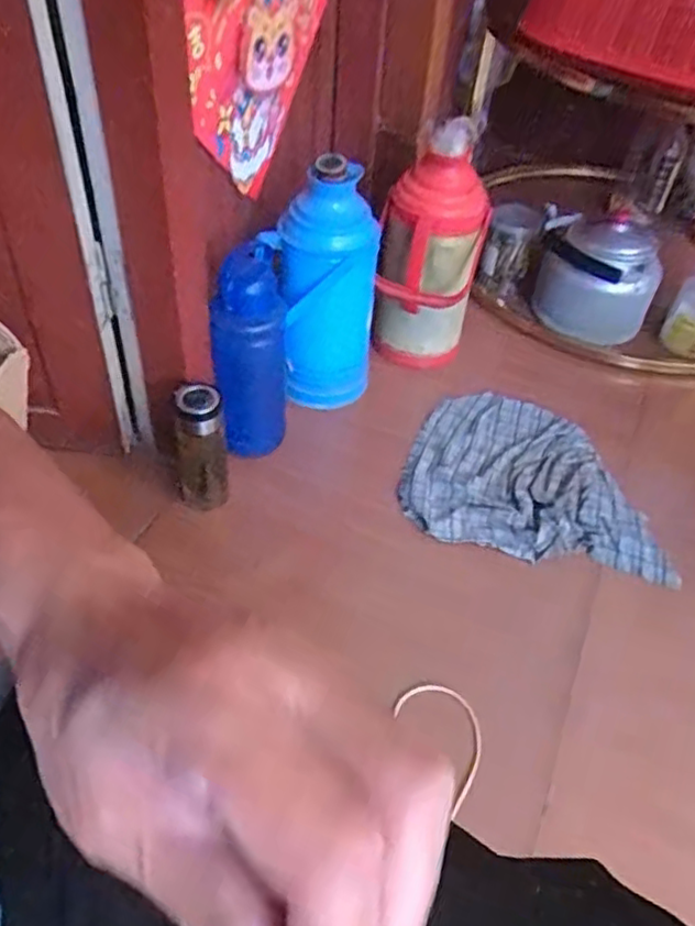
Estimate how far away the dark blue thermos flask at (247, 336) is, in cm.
100.1
